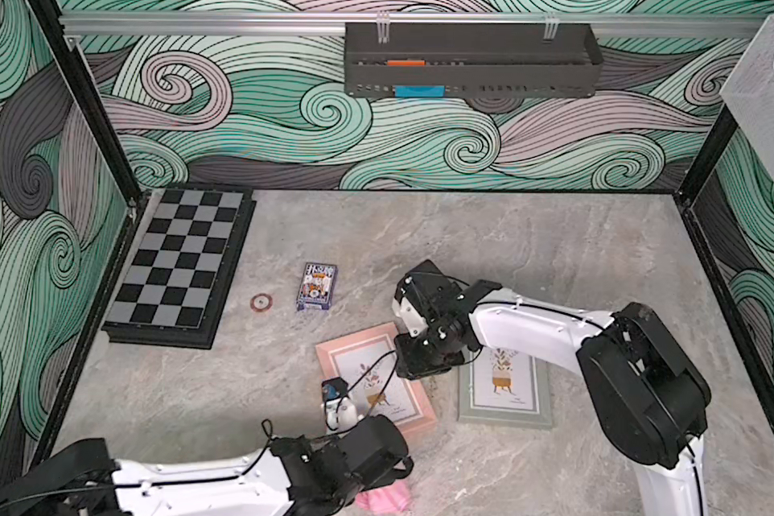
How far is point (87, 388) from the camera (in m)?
0.96
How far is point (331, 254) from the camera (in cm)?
113.8
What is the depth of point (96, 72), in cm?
106.1
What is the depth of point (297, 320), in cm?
104.1
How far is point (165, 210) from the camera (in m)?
1.17
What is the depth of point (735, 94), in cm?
99.1
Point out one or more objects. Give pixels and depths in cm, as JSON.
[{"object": "black grey chessboard", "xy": [171, 286], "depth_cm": 103.8}, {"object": "playing card box", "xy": [315, 293], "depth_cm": 105.1}]
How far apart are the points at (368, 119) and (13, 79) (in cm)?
59.2
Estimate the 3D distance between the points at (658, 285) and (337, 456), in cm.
73.4
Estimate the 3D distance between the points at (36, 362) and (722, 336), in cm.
115.4
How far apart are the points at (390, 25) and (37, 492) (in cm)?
79.4
